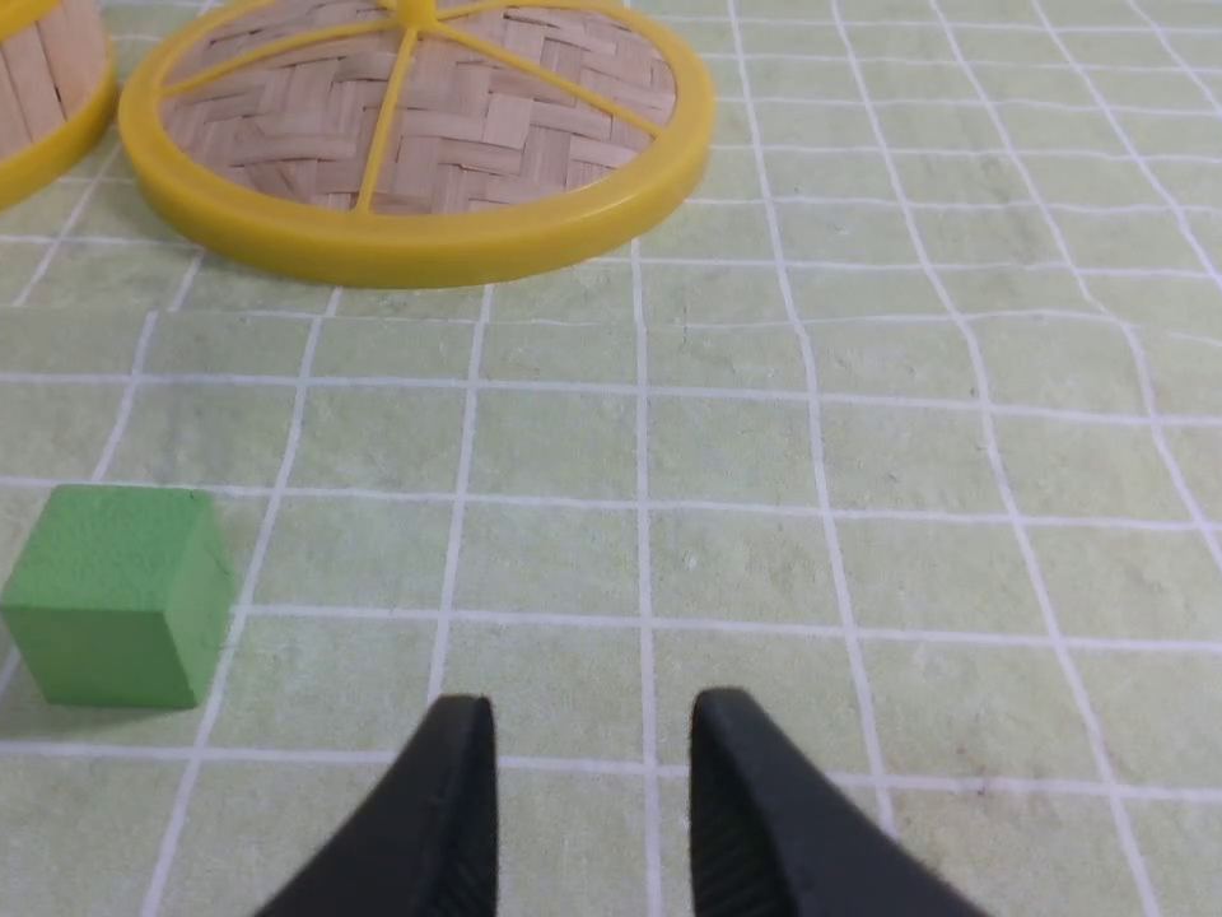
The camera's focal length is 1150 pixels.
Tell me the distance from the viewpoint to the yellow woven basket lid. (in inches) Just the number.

15.3

